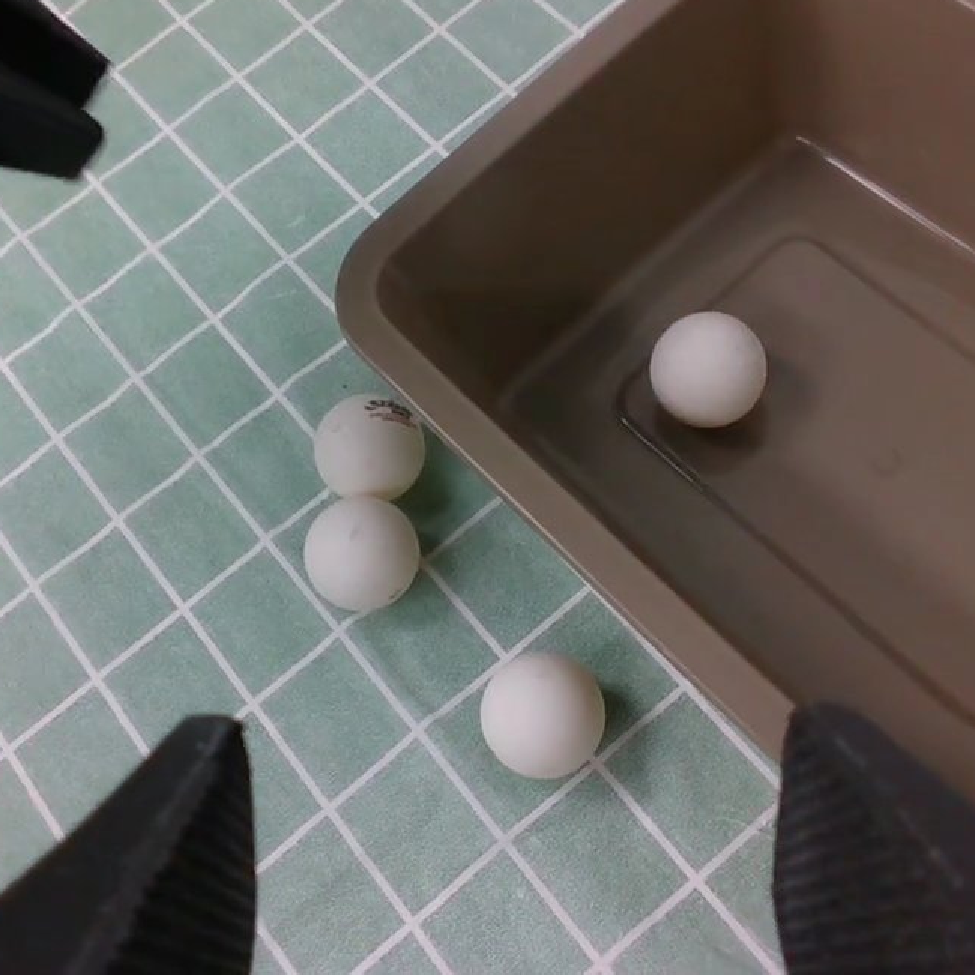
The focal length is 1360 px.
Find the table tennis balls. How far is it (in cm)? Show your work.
Location: (705, 370)
Edge pixels: (648, 369), (766, 369)
Apparent size = 766 - 648 = 118 px
True size ≈ 4.1 cm
Depth = focal length * true size / apparent size = 1360 * 4.1 / 118 = 47.3 cm
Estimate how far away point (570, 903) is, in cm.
43.2
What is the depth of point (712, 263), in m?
0.525
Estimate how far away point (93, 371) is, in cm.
56.1
